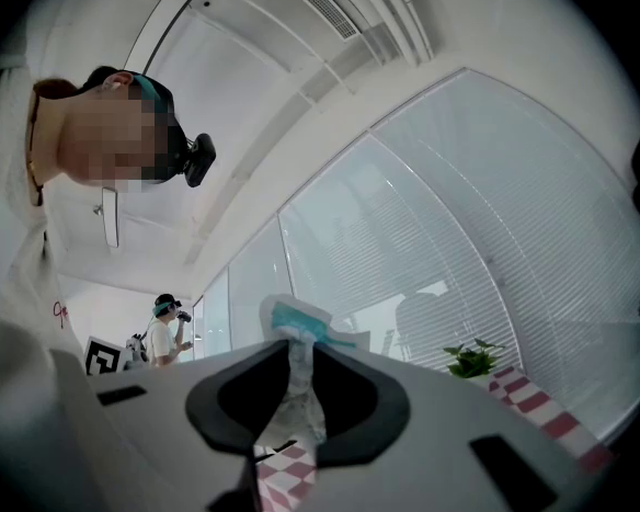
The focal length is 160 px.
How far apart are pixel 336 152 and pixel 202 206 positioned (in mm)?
2387

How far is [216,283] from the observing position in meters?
2.227

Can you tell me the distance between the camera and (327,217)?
1.184m

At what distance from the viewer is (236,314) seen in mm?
1646

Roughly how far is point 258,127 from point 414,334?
2.578 metres

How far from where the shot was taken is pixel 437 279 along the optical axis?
2.229ft

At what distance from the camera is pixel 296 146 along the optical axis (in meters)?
1.714

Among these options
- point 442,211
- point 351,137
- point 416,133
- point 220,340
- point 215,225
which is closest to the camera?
point 442,211

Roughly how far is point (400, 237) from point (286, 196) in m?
1.149

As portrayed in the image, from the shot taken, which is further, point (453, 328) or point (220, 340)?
point (220, 340)

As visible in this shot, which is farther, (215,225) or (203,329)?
(215,225)

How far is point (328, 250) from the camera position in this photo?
3.632 feet

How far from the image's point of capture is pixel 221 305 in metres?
1.941

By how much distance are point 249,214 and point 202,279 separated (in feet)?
6.068

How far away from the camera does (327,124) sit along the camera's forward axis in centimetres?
147.2

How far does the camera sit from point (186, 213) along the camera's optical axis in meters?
2.308

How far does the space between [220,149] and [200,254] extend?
7.987ft

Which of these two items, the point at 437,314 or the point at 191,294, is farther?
the point at 191,294

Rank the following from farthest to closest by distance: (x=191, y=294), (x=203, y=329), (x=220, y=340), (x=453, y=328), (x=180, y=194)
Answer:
(x=191, y=294) → (x=203, y=329) → (x=180, y=194) → (x=220, y=340) → (x=453, y=328)

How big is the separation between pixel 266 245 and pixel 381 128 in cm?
141.4

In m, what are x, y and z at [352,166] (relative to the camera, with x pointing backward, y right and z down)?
(-1.154, 0.248, -0.672)

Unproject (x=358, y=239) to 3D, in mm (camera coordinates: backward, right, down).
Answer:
(-986, 235, -100)

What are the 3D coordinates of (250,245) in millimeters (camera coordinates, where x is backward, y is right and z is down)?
(-1787, -794, -130)
